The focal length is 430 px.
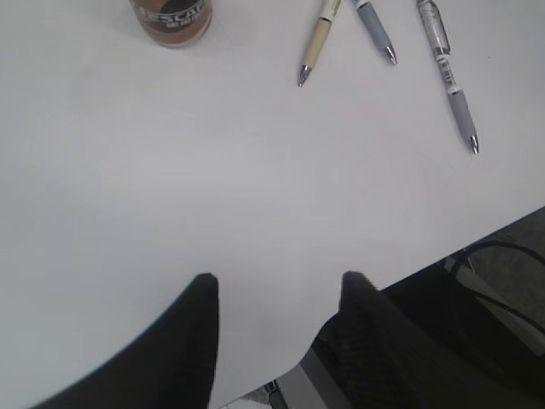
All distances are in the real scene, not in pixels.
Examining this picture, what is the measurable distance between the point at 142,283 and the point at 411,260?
8.82 inches

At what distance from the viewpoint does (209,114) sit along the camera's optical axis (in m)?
0.353

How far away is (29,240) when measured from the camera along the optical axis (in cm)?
33.9

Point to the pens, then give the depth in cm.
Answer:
(449, 67), 36.7 cm

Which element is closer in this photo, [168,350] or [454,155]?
[168,350]

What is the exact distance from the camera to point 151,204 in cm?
34.9

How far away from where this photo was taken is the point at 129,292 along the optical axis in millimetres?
348

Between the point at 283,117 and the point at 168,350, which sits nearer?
the point at 168,350

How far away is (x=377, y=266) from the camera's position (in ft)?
1.216

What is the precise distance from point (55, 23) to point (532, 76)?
1.316 feet

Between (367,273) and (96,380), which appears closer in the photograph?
(96,380)

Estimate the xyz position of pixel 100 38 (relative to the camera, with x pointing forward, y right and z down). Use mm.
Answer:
(343, -136, -131)

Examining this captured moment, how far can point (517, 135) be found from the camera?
0.382 m

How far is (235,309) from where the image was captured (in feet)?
1.175

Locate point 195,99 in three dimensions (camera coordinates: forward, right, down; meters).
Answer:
(0.351, -0.063, -0.085)

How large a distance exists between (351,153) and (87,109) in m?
0.216

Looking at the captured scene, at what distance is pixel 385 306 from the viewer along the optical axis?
0.323 feet

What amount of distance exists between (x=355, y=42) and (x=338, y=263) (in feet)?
0.613
